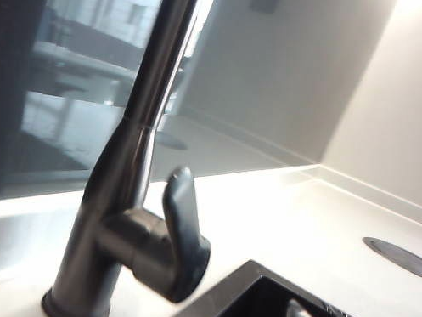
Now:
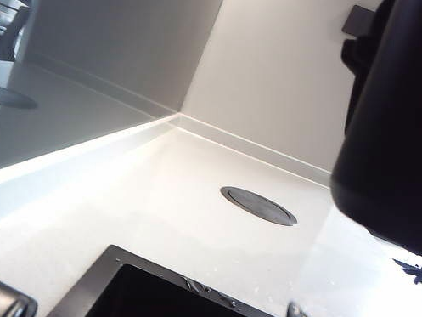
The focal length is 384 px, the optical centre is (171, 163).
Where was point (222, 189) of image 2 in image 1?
[364, 239]
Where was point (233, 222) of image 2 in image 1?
[376, 269]
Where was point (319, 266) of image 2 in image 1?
out of view
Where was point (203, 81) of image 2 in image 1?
[346, 133]
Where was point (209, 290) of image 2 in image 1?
[347, 316]
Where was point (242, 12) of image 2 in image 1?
[392, 65]
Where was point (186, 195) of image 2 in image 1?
[324, 236]
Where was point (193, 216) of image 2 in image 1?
[331, 255]
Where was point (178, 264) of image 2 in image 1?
[315, 290]
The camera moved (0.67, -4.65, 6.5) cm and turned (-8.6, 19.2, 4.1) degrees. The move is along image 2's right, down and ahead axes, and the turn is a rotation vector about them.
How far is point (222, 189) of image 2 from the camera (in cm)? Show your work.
Match in image 1: (364, 239)
Lens distortion: small
With the camera's turn undone = (364, 239) rotated by (8.6, -19.2, -4.1) degrees = (222, 167)
Parallax in y = 167 − 189 = -22 px
Pixels from centre = 167 − 163 = 4 px
Depth = (focal length × move down − pixels from centre × move ahead) / parallax = (384 × (-4.65) − 4 × 6.5) / (-22) = (-1785.6 − 26) / (-22) = -1811.6 / (-22) = 82.3 cm
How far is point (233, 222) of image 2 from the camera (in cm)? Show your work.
Match in image 1: (376, 269)
Lens distortion: small
With the camera's turn undone = (376, 269) rotated by (8.6, -19.2, -4.1) degrees = (232, 192)
Parallax in y = 192 − 222 = -30 px
Pixels from centre = 192 − 163 = 29 px
Depth = (focal length × move down − pixels from centre × move ahead) / parallax = (384 × (-4.65) − 29 × 6.5) / (-30) = (-1785.6 − 188.5) / (-30) = -1974.1 / (-30) = 65.8 cm
